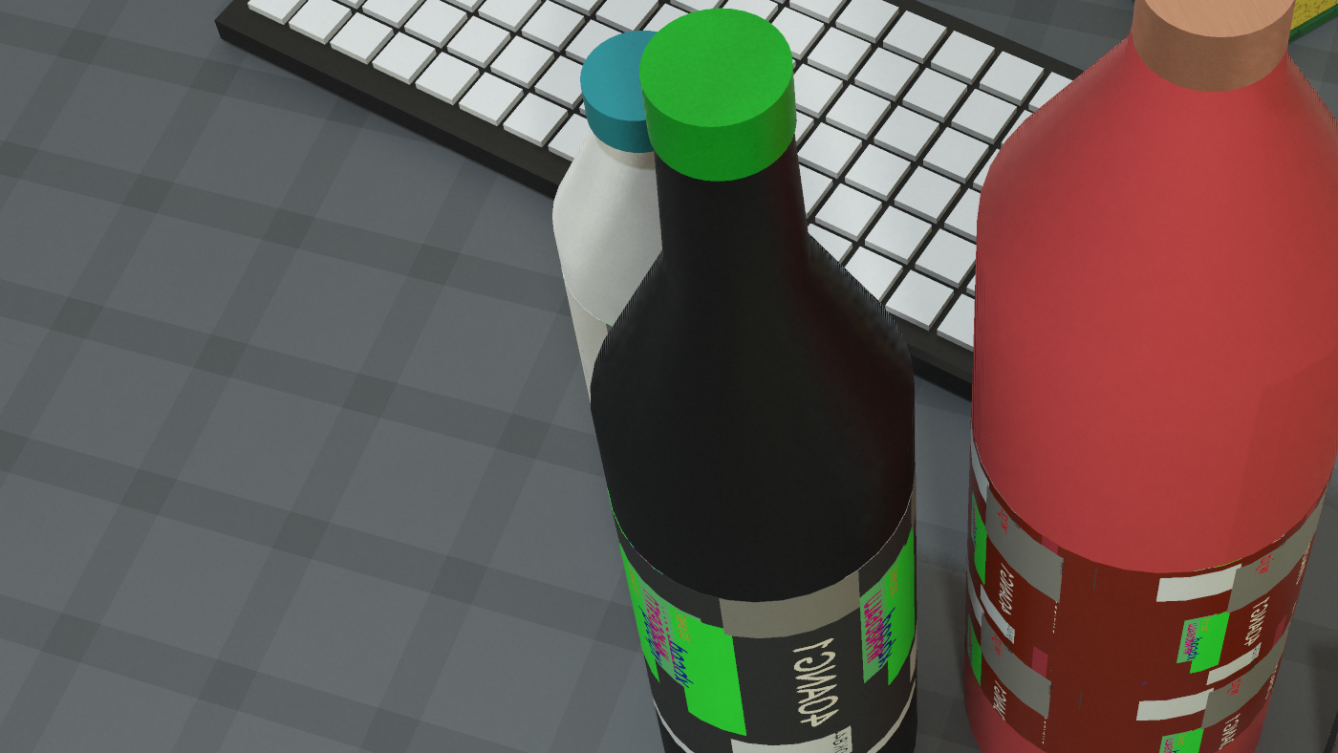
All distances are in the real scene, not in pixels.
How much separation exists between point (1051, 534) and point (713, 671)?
0.098 metres

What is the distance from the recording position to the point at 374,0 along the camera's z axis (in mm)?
876

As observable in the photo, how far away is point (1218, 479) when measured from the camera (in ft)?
1.753

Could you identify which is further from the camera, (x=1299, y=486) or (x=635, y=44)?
(x=635, y=44)

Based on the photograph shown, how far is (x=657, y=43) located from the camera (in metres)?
0.479

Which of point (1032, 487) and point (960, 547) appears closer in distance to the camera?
point (1032, 487)

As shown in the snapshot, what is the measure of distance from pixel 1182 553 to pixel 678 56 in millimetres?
177

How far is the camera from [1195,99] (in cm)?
47.1

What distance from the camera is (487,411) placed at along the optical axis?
79.6 centimetres

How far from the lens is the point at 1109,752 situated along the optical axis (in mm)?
656

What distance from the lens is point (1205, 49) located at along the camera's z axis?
1.504 ft

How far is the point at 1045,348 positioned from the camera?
51.5 centimetres

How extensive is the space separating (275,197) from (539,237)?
0.096 metres

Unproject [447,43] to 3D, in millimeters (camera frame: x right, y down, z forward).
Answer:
(-78, -118, 865)

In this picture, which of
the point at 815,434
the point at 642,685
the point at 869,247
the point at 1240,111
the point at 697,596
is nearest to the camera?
the point at 1240,111

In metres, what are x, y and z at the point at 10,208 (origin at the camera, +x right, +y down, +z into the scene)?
(-0.232, -0.059, 0.860)

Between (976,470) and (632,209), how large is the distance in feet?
0.380
